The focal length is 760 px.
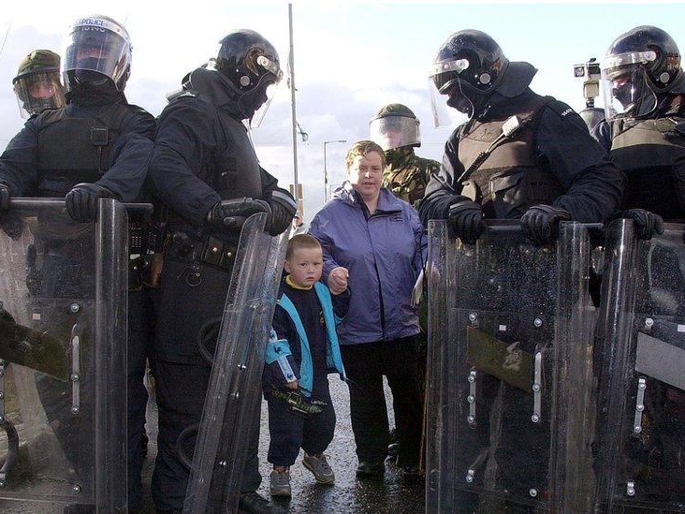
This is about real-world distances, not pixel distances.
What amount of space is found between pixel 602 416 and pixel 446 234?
0.93 meters

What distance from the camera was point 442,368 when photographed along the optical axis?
10.0 feet

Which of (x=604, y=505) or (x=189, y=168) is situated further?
(x=189, y=168)

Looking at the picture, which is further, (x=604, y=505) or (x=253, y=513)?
(x=253, y=513)

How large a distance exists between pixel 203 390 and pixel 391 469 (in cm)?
150

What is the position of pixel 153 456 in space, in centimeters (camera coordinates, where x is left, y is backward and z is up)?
(113, -462, -120)

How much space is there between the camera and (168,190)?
322 cm

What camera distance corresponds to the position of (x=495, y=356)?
2.91 meters

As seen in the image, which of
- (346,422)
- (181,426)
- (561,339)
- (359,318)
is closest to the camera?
(561,339)

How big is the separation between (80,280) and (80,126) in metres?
0.82

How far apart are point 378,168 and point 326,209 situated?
1.26 ft

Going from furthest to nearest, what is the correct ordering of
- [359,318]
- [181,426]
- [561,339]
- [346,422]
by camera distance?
[346,422]
[359,318]
[181,426]
[561,339]

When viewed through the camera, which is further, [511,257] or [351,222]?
[351,222]

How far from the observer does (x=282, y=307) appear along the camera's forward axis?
381 centimetres

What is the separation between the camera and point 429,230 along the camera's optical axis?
3.16 metres

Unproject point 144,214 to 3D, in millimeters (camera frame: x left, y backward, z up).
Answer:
(822, -3202, 175)

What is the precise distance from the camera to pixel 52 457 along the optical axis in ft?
9.84

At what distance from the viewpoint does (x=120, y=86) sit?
3.64 meters

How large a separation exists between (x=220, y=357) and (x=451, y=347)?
92 centimetres

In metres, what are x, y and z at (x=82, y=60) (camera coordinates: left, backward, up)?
(1.17, -3.47, 0.88)

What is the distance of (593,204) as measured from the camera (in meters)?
2.99

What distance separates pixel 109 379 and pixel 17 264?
587 mm

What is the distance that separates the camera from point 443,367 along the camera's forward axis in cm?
306
